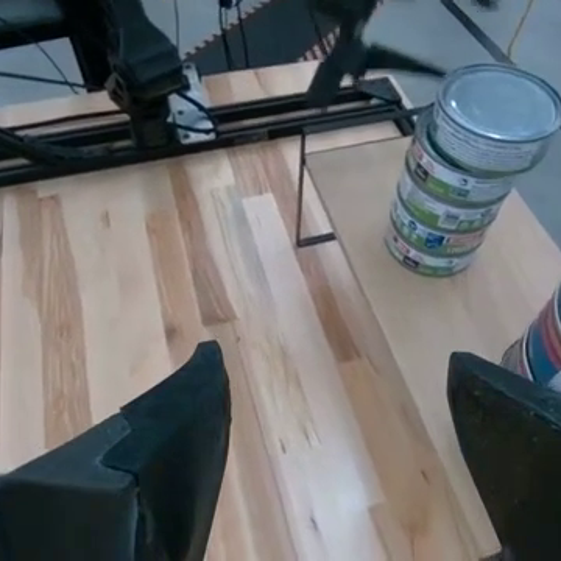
[request] Teleop check — nudging the hand 0.2 metres forward, would it still be short of the green-labelled tuna tin at (448,243)? Write 1 for yes and 0 for no.
[reply] 1
[request] How far does the green-labelled tuna tin at (448,243) sit to either side of the jaws?
[reply] 0.111 metres right
